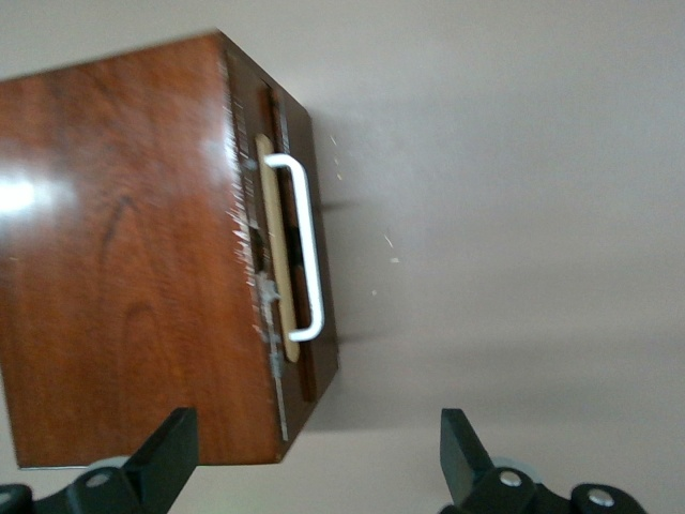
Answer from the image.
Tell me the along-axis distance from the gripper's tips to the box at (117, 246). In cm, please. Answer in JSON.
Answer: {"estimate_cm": 18.3}
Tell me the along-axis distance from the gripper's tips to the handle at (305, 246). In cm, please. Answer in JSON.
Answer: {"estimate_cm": 20.6}
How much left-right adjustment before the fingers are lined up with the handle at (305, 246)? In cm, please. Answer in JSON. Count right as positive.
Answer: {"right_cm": -2.5}
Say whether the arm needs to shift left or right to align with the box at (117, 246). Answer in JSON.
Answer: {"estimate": "left"}
